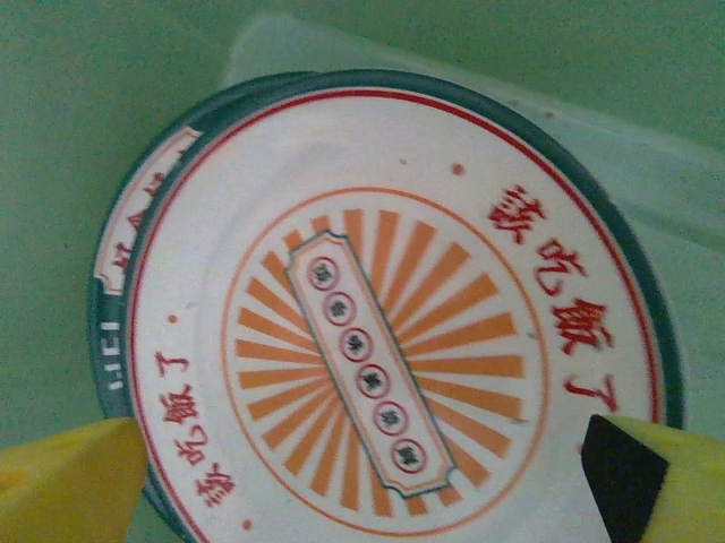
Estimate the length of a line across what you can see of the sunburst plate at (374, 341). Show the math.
True size: about 16.8 cm
Edges: (128, 305), (663, 308)
Apparent size = sqrt((663 - 128)^2 + (308 - 305)^2) = 535 px
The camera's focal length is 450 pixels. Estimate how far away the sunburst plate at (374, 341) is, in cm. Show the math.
Depth = focal length * true size / apparent size = 450 * 16.8 / 535 = 14.1 cm
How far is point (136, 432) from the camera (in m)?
0.092
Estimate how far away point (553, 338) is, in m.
0.115
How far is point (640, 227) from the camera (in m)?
0.152
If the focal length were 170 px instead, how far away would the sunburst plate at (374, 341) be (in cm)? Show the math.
Depth = focal length * true size / apparent size = 170 * 16.8 / 535 = 5.3 cm
